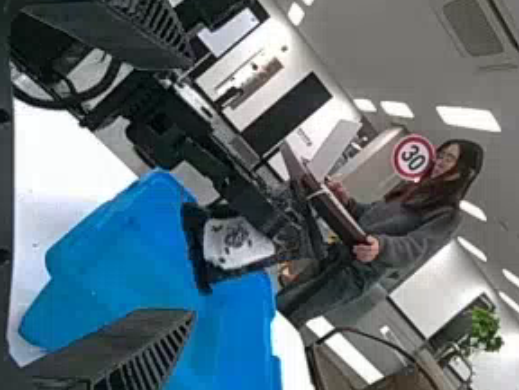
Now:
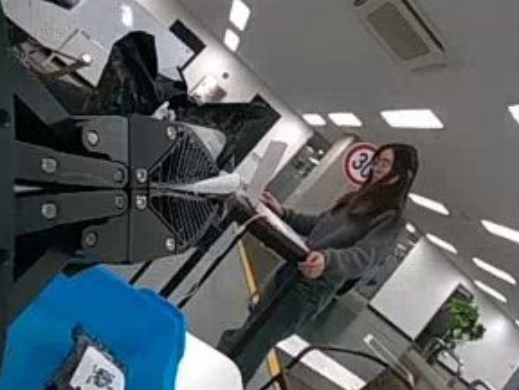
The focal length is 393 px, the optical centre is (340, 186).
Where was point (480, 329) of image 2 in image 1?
[498, 341]
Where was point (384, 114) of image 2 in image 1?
[440, 109]
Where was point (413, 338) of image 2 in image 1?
[427, 338]
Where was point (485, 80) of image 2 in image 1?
out of view
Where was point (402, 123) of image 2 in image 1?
[458, 121]
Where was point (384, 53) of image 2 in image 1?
[453, 46]
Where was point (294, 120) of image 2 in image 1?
[344, 102]
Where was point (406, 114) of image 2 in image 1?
[463, 113]
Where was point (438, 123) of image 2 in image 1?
[496, 127]
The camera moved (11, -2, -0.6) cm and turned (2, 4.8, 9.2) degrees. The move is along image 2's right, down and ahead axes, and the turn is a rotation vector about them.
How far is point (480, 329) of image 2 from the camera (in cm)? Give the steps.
In image 1: (498, 341)
Lens distortion: small
Corrected for the turn = (498, 341) rotated by (-2, -4.8, -9.2) degrees = (486, 327)
Parallax in x = 486 - 480 = 6 px, too small to triangulate
Depth by eye: about 749.9 cm
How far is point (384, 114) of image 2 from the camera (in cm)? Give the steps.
In image 1: (440, 109)
Lens distortion: small
Corrected for the turn = (440, 109) rotated by (-2, -4.8, -9.2) degrees = (393, 112)
Parallax in x = 393 - 384 = 9 px, too small to triangulate
Depth by eye: about 503.9 cm
